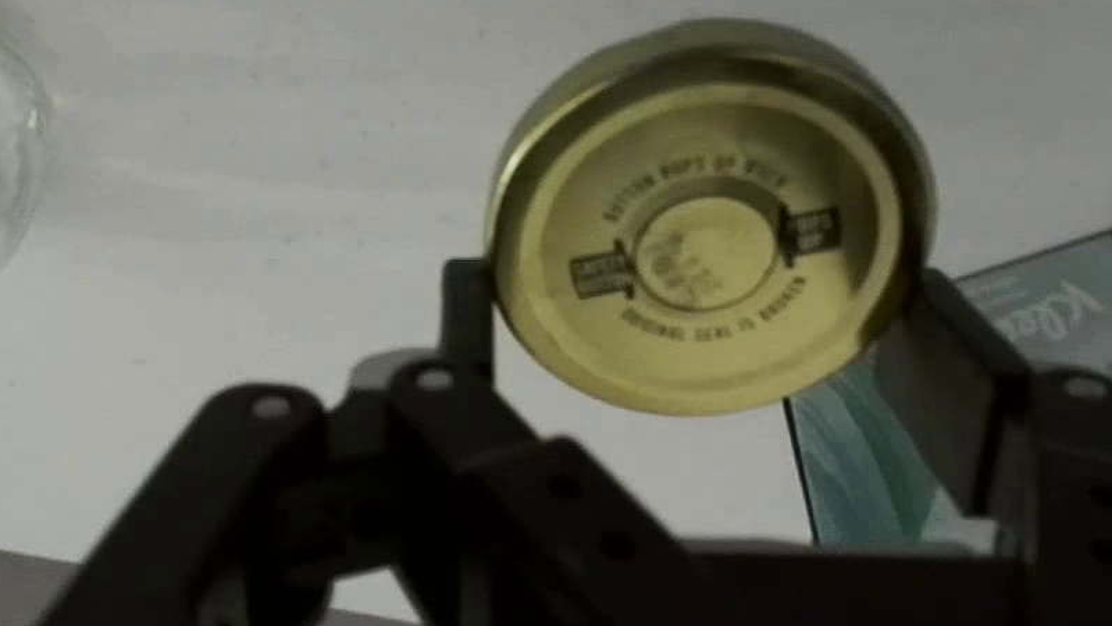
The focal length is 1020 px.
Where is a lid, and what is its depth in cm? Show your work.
Position in the image: (712, 241)
Opposite edges: (495, 269), (924, 166)
Size in pixels = √((924 − 495)² + (269 − 166)²) = 441 px
Real size ≈ 6.7 cm
Depth = focal length × real size / size in pixels = 1020 × 6.7 / 441 = 15.5 cm
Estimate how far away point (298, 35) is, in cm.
22.7
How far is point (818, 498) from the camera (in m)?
0.249
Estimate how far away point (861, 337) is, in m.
0.169
